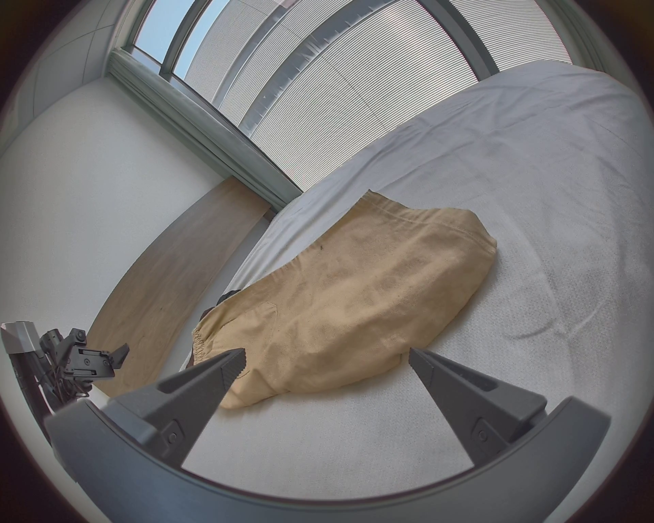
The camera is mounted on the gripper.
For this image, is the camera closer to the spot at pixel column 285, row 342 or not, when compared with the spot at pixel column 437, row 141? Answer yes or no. Yes.
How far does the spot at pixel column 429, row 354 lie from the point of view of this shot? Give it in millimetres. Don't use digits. Seventy-seven millimetres.
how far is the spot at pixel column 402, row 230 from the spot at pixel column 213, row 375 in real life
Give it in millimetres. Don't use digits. Two hundred nineteen millimetres.
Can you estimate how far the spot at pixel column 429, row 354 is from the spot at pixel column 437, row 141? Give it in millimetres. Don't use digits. Four hundred twenty-six millimetres.
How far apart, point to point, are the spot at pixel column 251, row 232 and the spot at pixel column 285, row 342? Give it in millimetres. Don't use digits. One thousand one hundred millimetres.
